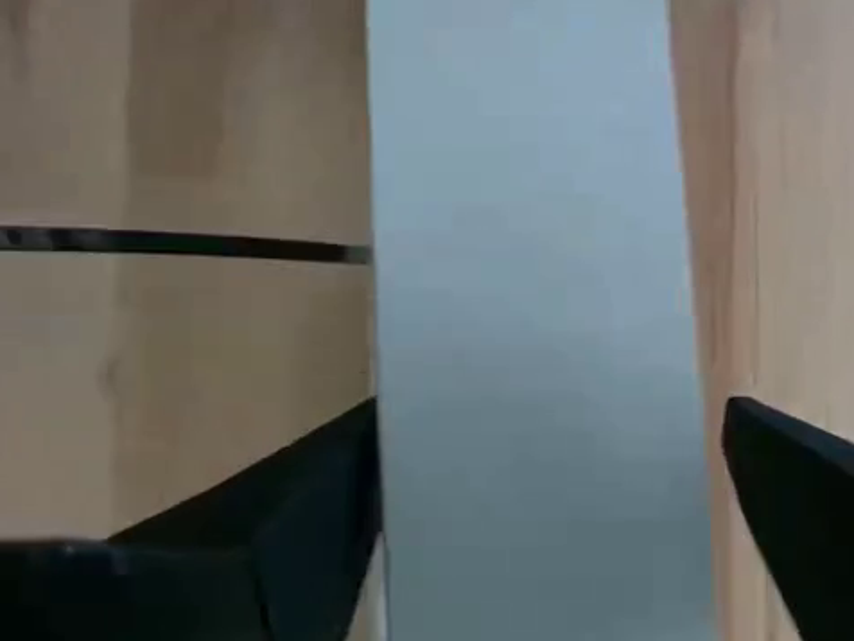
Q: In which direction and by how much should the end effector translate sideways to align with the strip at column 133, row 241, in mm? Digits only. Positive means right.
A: -128
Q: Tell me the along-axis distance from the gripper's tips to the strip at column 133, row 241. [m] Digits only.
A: 0.080
